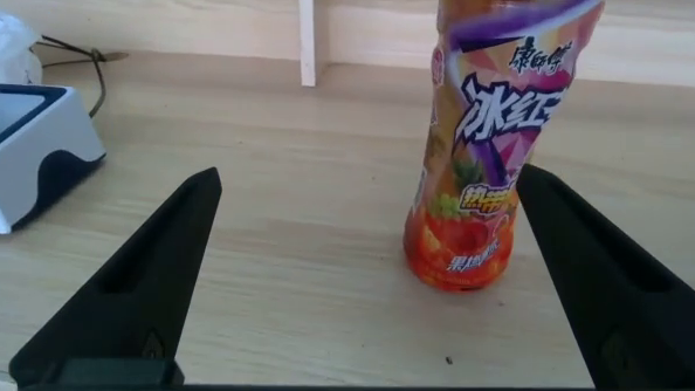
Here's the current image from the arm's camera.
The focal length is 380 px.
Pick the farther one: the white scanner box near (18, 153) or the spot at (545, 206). The white scanner box near (18, 153).
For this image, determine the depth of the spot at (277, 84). 49.7cm.
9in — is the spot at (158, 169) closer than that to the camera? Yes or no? No.
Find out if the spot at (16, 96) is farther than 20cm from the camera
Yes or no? Yes.
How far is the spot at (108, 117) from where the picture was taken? 41.8cm.
